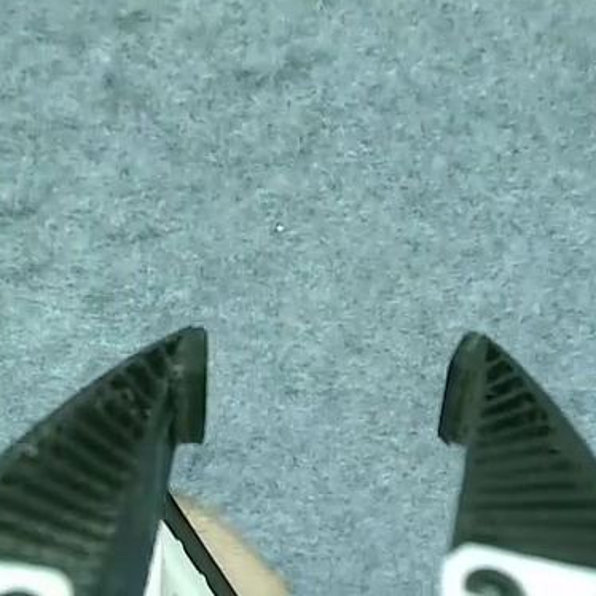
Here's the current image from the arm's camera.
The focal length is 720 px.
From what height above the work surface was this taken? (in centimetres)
Around 22.9 centimetres

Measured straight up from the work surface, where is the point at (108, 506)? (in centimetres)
Around 14.8 centimetres

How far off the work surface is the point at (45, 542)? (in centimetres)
Around 15.3 centimetres

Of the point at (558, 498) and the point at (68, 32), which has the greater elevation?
The point at (558, 498)

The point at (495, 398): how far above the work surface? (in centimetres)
Around 13.1 centimetres

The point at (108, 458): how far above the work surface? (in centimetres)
Around 14.1 centimetres

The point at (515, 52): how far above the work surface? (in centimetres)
Around 0.0 centimetres

